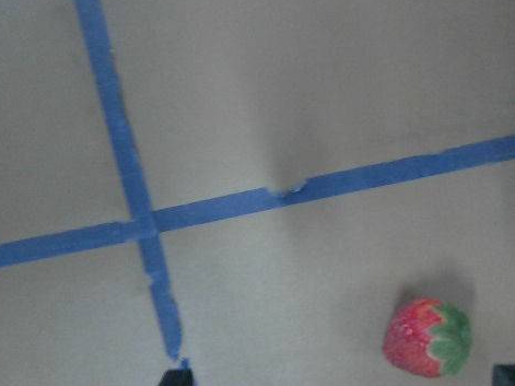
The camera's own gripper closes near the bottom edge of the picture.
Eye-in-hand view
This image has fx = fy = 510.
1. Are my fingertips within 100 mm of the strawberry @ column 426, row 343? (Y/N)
Y.
